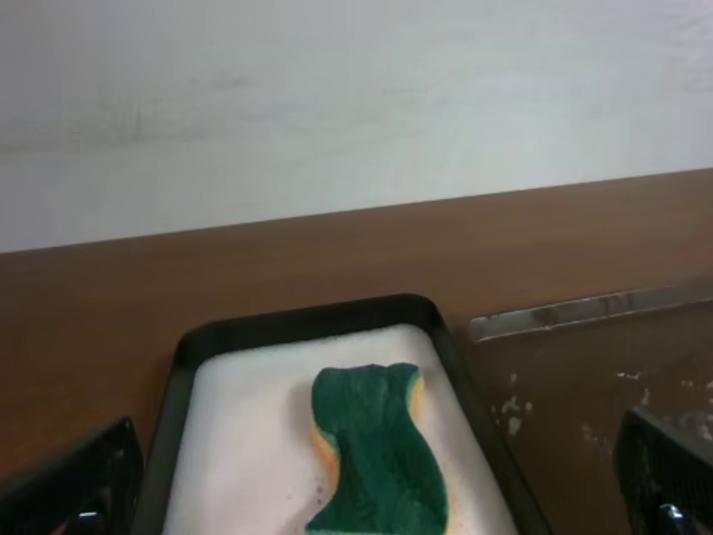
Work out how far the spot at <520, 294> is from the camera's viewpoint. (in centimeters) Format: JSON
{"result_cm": 43.2}
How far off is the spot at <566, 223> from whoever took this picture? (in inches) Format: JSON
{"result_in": 21.8}
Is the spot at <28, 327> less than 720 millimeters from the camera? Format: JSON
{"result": true}
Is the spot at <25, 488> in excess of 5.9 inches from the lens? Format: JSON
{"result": false}
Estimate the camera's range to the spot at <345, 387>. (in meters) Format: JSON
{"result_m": 0.297}
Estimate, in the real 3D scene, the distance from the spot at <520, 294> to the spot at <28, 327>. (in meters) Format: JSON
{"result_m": 0.448}
